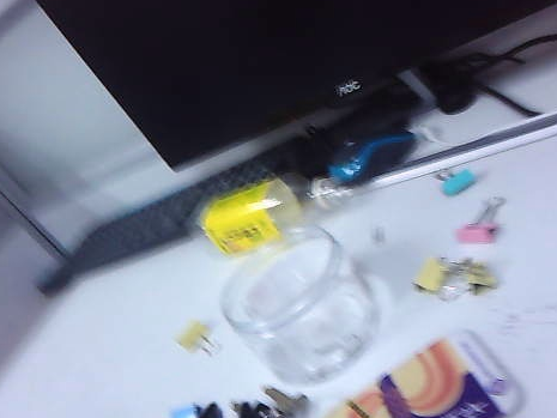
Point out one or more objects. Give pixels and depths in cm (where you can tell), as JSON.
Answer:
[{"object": "teal clip", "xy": [455, 181], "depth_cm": 45.5}, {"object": "pink clip", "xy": [477, 232], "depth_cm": 39.6}, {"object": "round transparent plastic box", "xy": [302, 303]}]

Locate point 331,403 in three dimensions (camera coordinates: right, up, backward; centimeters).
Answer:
(3.5, -12.7, -36.1)

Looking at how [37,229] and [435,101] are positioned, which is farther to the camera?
[37,229]

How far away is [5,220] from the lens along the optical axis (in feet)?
3.18

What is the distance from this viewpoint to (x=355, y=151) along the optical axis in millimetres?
538

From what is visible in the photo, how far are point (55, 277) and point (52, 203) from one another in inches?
7.49

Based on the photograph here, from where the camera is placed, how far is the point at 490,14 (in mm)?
456

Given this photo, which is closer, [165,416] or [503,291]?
[503,291]

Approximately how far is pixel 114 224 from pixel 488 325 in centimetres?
65.3

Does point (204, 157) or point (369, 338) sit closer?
point (369, 338)

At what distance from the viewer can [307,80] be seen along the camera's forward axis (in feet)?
1.81

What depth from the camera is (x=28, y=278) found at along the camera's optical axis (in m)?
0.97

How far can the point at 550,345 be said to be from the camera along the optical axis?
0.30m

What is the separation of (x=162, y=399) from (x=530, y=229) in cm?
32.7

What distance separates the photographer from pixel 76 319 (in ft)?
2.36

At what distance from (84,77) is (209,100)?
0.28 metres

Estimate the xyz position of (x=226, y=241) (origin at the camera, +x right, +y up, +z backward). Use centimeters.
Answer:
(-5.5, -3.4, -57.8)

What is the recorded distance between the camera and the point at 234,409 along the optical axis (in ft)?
1.35
